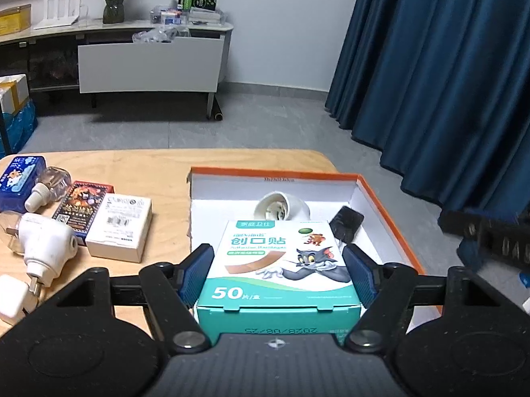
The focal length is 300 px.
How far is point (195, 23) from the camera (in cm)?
117.2
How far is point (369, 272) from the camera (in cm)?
10.6
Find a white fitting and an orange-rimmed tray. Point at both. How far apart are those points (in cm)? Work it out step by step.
White fitting: at (282, 209), depth ≈ 31.4 cm
Orange-rimmed tray: at (388, 217), depth ≈ 35.3 cm
Difference in the image plane ≈ 13.3 cm
Depth difference = 35.3 - 31.4 = 3.9 cm
Total distance = √(difference in the image plane² + depth difference²) = √(13.3² + 3.9²) = 13.9 cm
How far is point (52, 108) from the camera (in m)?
1.199
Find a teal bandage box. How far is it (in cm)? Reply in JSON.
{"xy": [280, 261], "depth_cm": 12.4}
